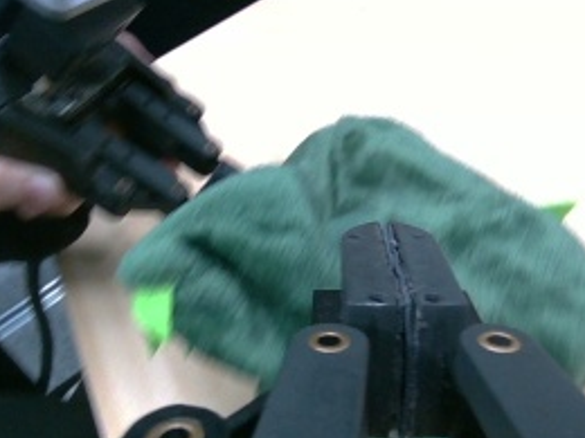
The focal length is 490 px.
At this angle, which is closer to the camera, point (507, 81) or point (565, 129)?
point (565, 129)

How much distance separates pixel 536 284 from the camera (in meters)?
0.128

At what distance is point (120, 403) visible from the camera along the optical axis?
0.234 m

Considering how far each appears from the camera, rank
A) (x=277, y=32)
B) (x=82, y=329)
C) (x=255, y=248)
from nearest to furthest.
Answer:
(x=255, y=248) → (x=82, y=329) → (x=277, y=32)

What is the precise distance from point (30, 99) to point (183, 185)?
0.207 ft

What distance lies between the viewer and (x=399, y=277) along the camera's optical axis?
85mm

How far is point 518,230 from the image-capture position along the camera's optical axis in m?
0.144

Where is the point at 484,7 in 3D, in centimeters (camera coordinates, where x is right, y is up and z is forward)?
(15.2, 16.7, 37.4)

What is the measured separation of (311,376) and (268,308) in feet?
0.229

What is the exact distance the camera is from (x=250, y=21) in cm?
52.5

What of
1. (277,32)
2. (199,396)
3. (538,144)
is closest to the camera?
(199,396)

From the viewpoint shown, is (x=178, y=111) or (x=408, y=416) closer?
(x=408, y=416)

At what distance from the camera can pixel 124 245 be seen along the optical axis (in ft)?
1.059

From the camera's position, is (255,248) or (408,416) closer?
(408,416)

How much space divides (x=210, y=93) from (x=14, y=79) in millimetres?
254

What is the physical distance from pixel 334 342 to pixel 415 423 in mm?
23

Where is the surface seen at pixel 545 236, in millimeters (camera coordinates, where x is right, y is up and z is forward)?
(76, -5, 139)

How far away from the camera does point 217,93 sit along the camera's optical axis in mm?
432

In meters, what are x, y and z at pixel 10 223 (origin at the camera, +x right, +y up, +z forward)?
(-0.144, -0.003, 0.266)

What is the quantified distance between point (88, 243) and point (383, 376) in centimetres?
30.1

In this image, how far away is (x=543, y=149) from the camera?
24.8 cm

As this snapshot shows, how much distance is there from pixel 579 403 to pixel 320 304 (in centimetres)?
4.6

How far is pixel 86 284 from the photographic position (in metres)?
0.308
